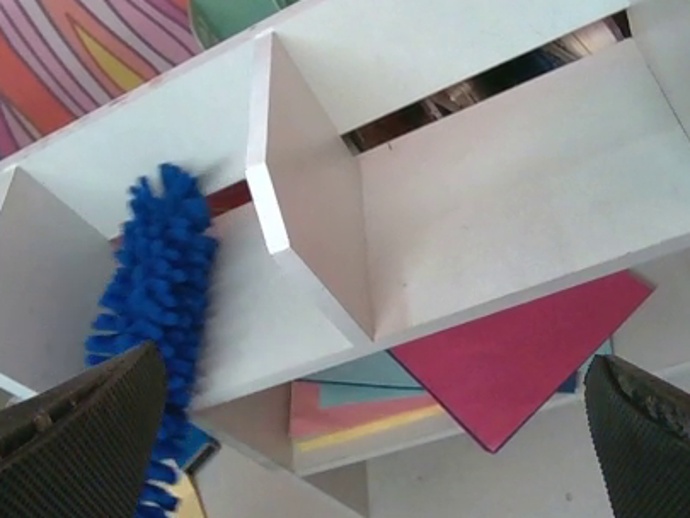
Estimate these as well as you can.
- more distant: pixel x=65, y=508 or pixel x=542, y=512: pixel x=542, y=512
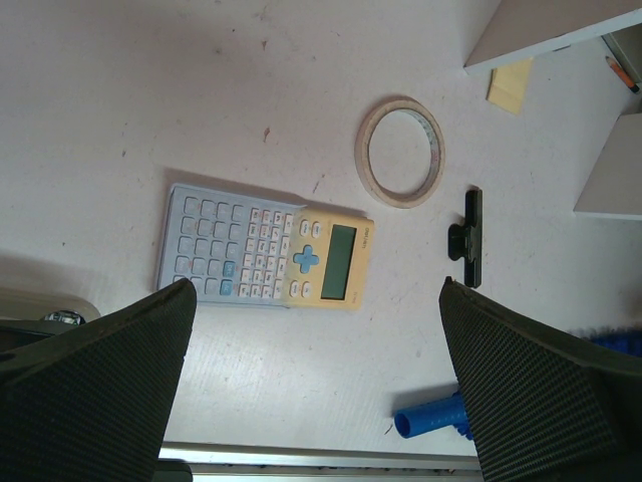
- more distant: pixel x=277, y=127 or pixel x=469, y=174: pixel x=469, y=174
